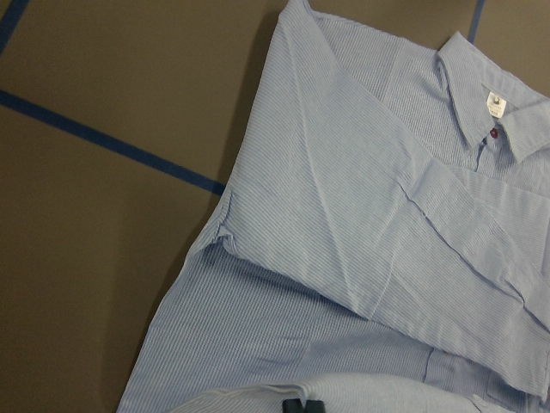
Q: Depth estimate for the point at (11, 117), please.
A: ~279 mm
Q: Am I right that the point at (388, 209) is closer to the camera than the point at (179, 158), or not?
A: no
Q: So how far away from us is the point at (57, 20) in this picture?
A: ~301 mm
Q: Tell me how far into the scene the point at (236, 42) sits, measured from the camera.
A: ~354 mm
Q: how far away is the point at (10, 83) from the camera in this shot
A: ~286 mm
